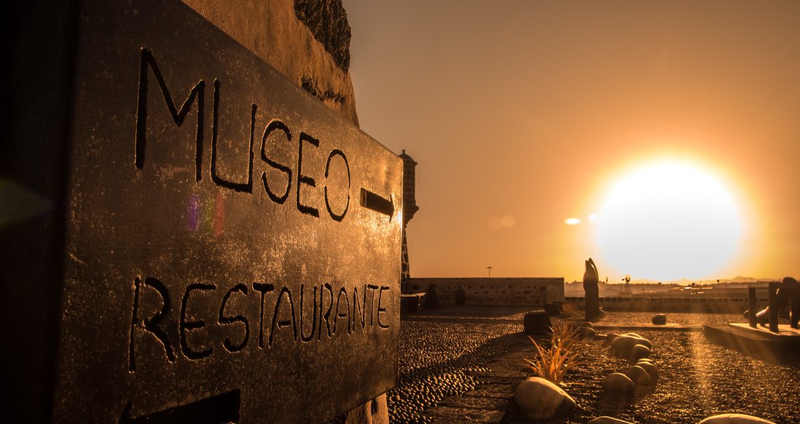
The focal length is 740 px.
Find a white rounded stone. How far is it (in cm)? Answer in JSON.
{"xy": [541, 397], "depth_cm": 490.9}
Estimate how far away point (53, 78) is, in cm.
262.1
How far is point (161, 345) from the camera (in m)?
2.714
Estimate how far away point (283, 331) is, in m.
2.924
